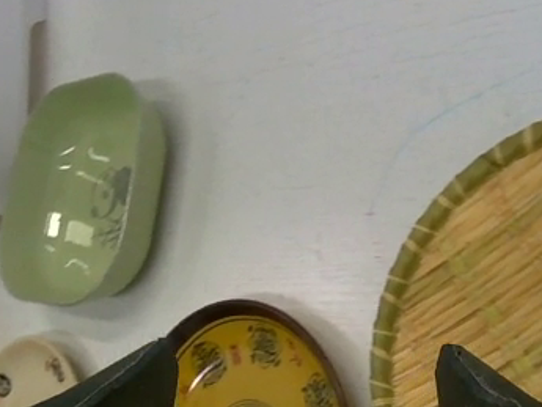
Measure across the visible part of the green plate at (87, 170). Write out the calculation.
Actual span ≈ 14.5 cm
Edges: (65, 304), (101, 76)
Span in the image = √((101 - 65)² + (304 - 76)²) = 231 px
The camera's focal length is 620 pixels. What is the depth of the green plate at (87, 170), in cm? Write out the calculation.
Distance = focal length · actual span / span in the image = 620 · 14.5 / 231 = 38.9 cm
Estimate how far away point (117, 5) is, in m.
0.45
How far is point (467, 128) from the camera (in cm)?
26.0
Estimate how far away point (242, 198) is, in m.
0.34
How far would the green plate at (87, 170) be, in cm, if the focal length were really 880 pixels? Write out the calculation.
Distance = focal length · actual span / span in the image = 880 · 14.5 / 231 = 55.2 cm
